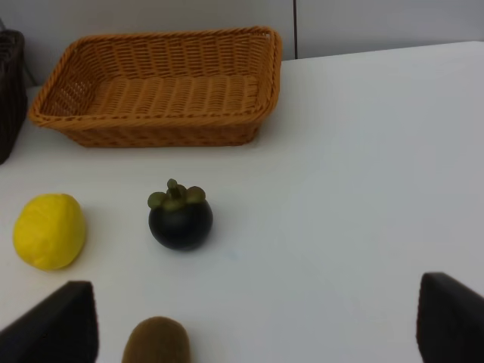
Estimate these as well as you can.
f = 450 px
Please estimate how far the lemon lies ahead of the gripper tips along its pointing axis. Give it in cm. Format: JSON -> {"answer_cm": 27.7}
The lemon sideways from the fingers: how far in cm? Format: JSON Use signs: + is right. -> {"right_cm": -17.9}
